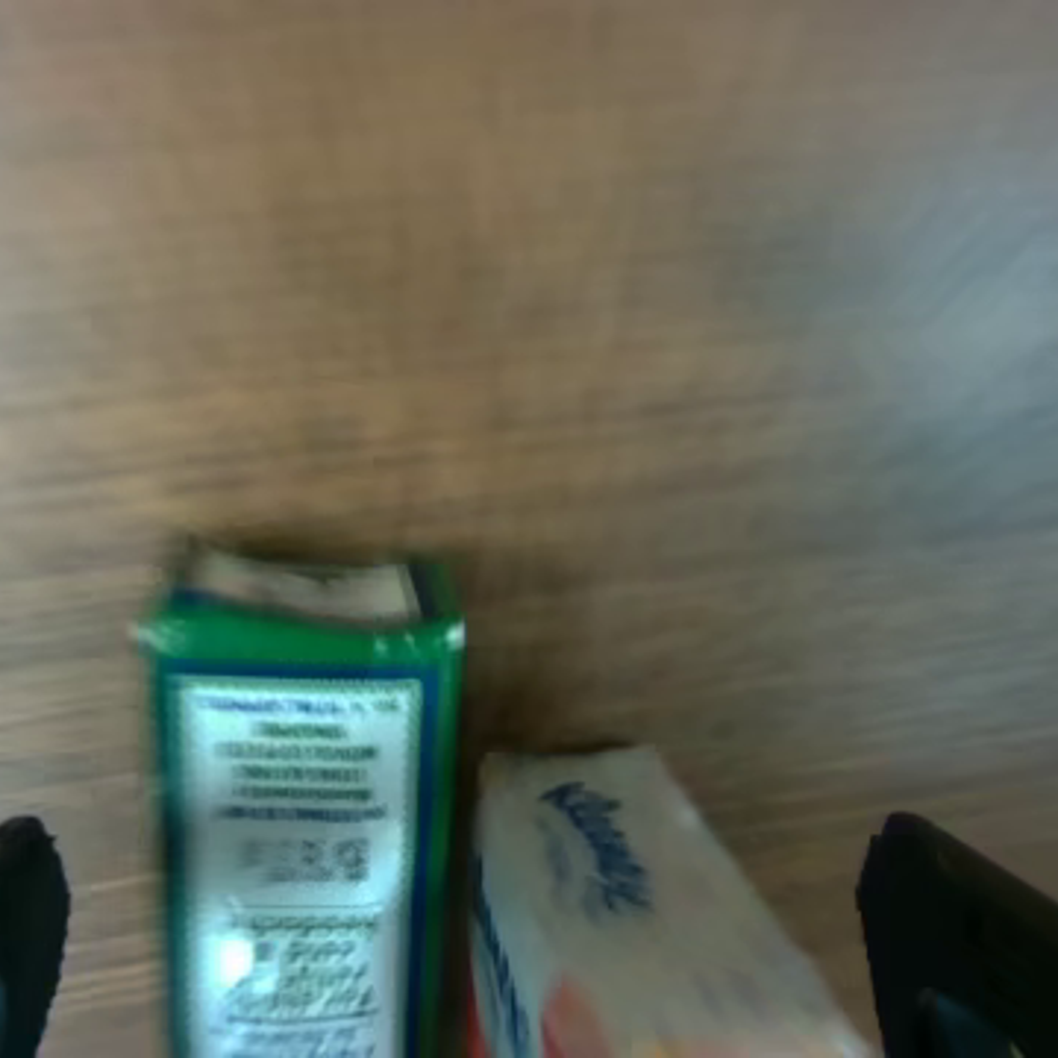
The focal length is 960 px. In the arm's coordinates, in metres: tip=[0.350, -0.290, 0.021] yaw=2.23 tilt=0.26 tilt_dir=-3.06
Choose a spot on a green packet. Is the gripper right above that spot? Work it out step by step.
Green packet: at (301, 650)
Where the gripper would land: (455, 846)
Gap right in the image ≈ -0.016 m
Gap up in the image ≈ 0.022 m
Image right, in the arm's axes = (cos(yaw), sin(yaw)) = (cos(2.23), sin(2.23)) = (-0.612, 0.790)
Image up, in the arm's axes = (-sin(yaw), cos(yaw)) = (-0.790, -0.612)
Move = gap right × image right + gap up × image up = -0.016 × (-0.612, 0.790) + 0.022 × (-0.790, -0.612) = (-0.008, -0.026) m
New position = tip + move = (0.350, -0.290) + (-0.008, -0.026) = (0.342, -0.316) m
Length of the move = √((-0.008)² + (-0.026)²) = 0.027 m
Lined up (within 0.02 m)? 0.027 ≥ 0.02, so no
